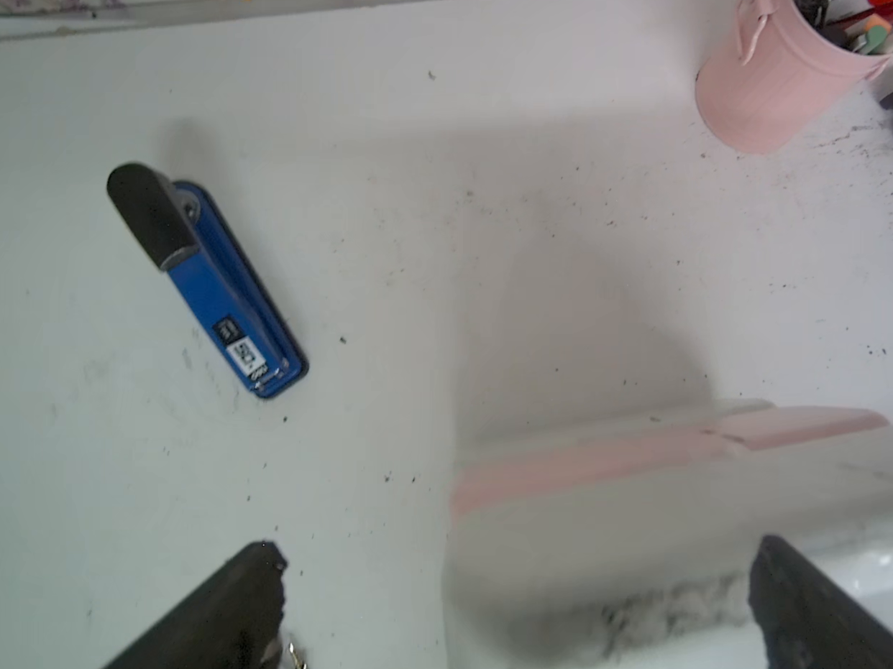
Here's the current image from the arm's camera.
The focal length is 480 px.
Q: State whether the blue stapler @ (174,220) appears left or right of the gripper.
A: Left
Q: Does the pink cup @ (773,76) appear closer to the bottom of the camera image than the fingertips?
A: No
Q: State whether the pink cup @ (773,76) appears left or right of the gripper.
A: Right
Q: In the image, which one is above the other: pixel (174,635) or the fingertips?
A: The fingertips
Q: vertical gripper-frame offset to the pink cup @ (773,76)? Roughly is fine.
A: Up by 6 centimetres
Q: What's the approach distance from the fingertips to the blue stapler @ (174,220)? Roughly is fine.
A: 21 centimetres
